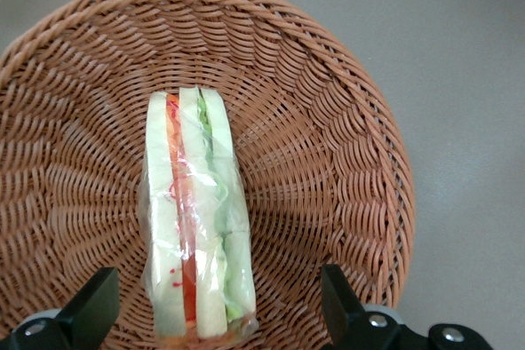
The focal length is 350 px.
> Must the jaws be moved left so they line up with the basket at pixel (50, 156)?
Yes
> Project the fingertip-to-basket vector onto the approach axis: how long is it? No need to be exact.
11 cm
